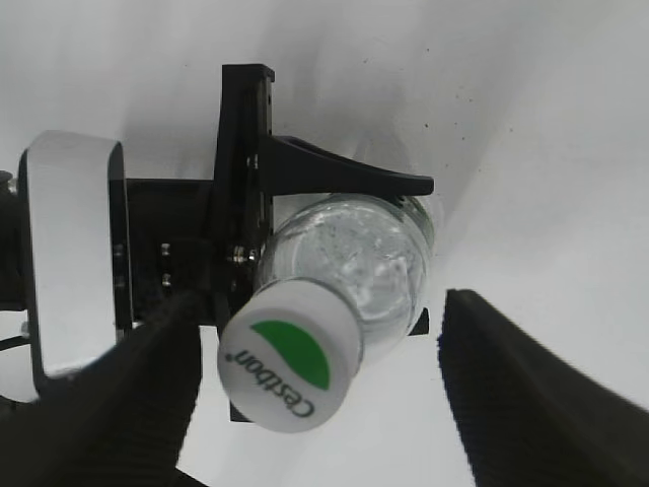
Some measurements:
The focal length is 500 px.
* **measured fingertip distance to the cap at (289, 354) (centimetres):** 1.7
